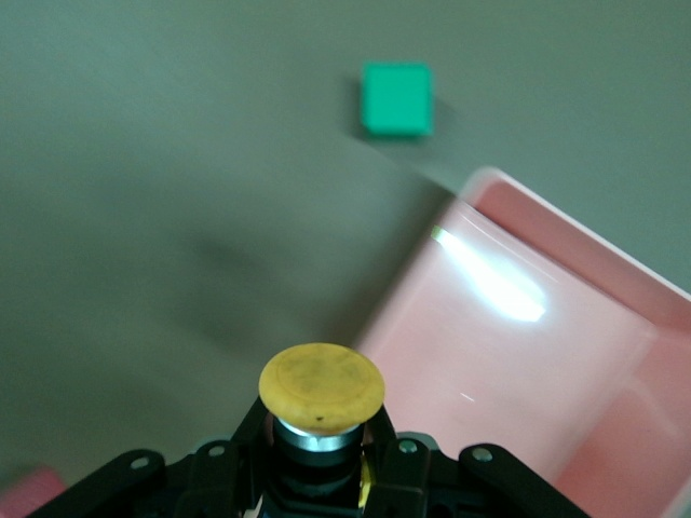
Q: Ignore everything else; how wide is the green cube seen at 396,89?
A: approximately 5.3 centimeters
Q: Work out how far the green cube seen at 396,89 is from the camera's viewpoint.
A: approximately 31.3 centimeters
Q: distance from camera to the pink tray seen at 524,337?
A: approximately 37.7 centimeters
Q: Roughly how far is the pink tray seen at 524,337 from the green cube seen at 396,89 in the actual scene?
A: approximately 24.2 centimeters
